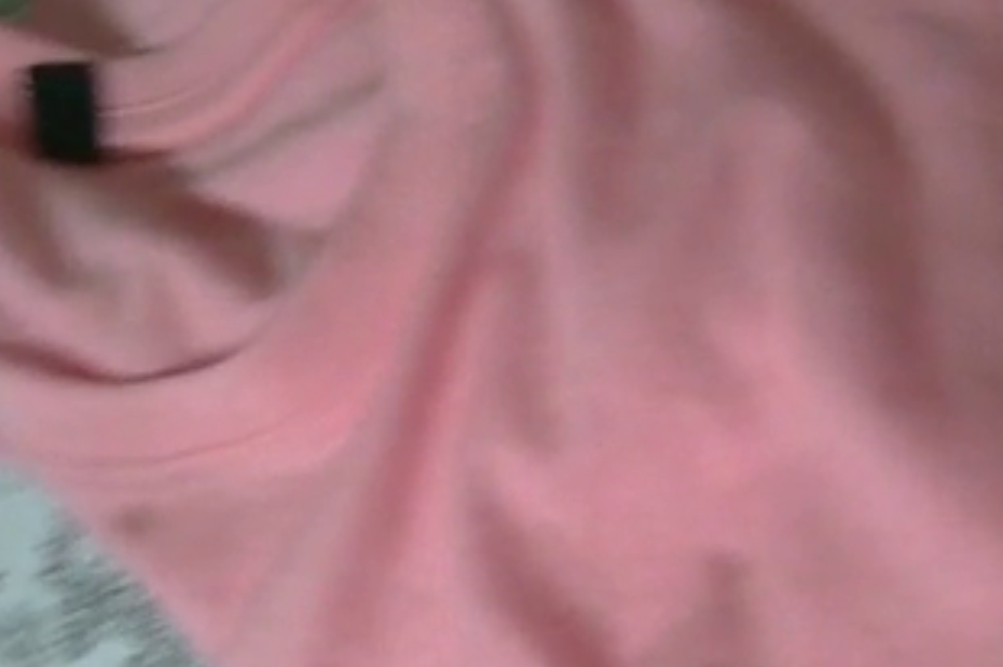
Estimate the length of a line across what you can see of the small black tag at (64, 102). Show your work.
Physical span ≈ 2.2 cm
Edge pixels: (61, 62), (69, 162)
Span in the image = √((69 - 61)² + (162 - 62)²) = 100 px
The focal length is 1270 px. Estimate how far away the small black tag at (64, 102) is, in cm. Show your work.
Distance = focal length × physical span / span in the image = 1270 × 2.2 / 100 = 27.9 cm
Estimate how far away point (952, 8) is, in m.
0.206
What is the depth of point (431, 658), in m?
0.225
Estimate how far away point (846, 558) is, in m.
0.197
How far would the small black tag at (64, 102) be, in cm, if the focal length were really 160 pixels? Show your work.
Distance = focal length × physical span / span in the image = 160 × 2.2 / 100 = 3.5 cm
